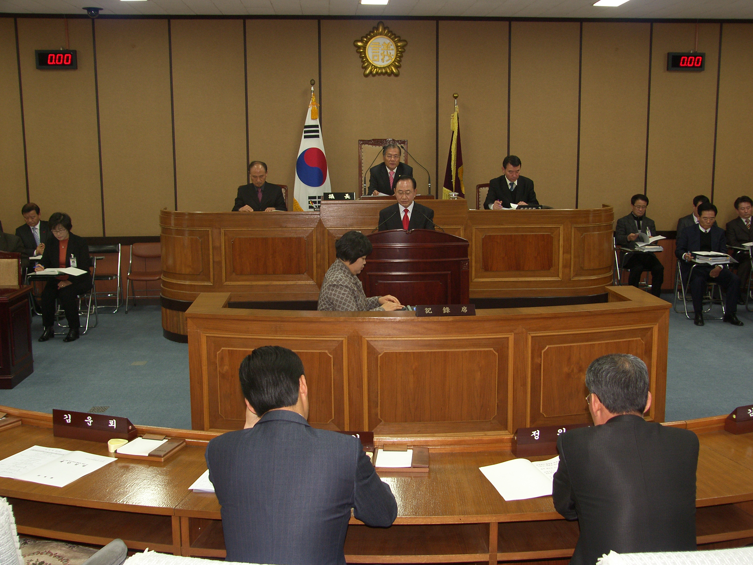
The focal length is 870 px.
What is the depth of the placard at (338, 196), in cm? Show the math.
Endpoints: (322, 196), (355, 195)
True span ≈ 30.7 cm
Span in pixels = √((355 - 322)² + (196 - 195)²) = 33 px
Depth = focal length × true span / span in pixels = 870 × 30.7 / 33 = 809.4 cm
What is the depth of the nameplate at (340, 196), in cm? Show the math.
Endpoints: (322, 196), (355, 196)
True span ≈ 30.8 cm
Span in pixels = 355 - 322 = 33 px
Depth = focal length × true span / span in pixels = 870 × 30.8 / 33 = 812.0 cm
